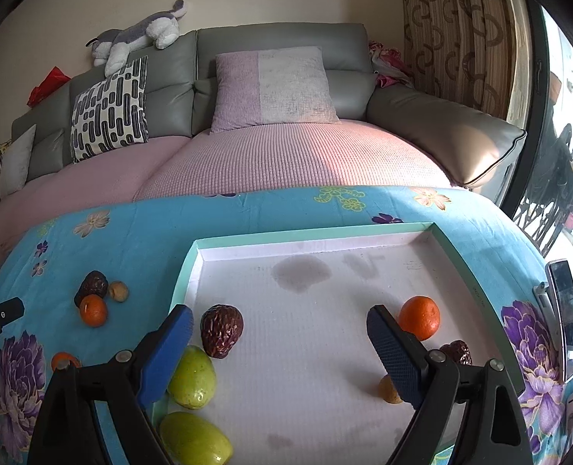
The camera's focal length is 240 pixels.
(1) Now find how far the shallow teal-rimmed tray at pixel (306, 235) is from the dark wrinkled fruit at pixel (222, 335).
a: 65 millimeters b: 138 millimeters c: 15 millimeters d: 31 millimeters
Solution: b
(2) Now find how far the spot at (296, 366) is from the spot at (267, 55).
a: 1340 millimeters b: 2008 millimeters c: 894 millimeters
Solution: c
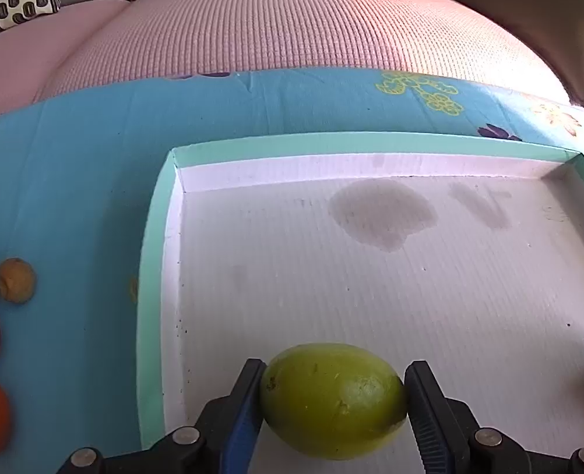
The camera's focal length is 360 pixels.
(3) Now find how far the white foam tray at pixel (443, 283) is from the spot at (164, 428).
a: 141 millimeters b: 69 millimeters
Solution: a
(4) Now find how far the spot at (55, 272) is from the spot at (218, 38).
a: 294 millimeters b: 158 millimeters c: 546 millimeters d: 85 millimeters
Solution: a
